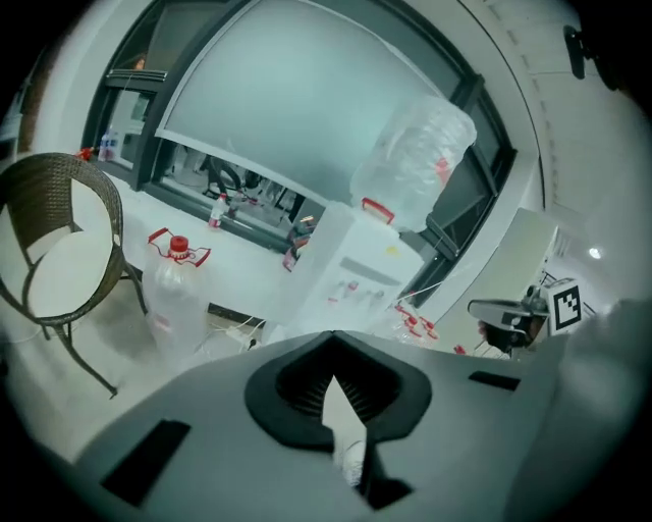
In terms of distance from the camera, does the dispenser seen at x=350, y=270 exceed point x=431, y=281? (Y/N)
N
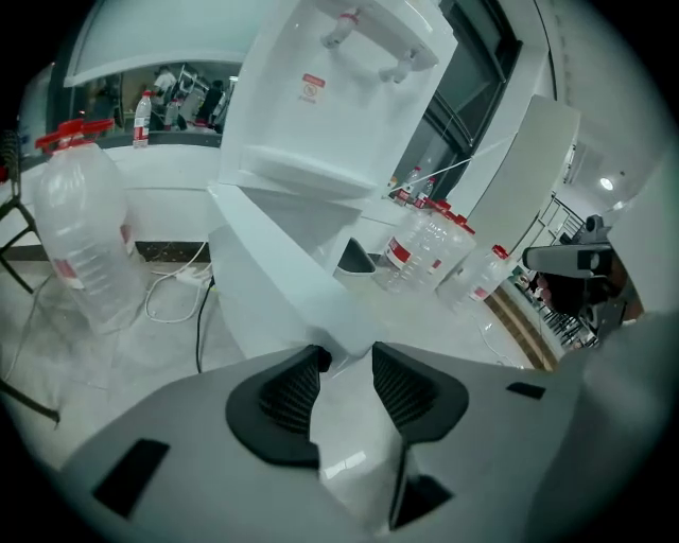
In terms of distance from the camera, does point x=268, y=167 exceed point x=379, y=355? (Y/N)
Y
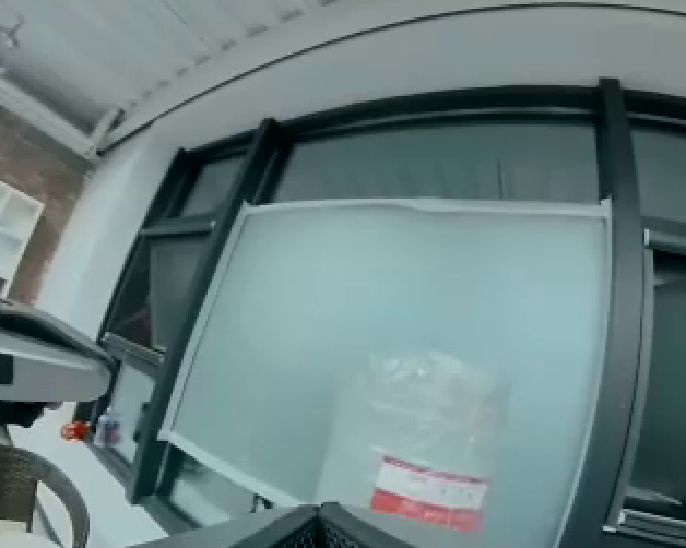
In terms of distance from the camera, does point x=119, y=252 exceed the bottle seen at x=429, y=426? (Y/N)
Y
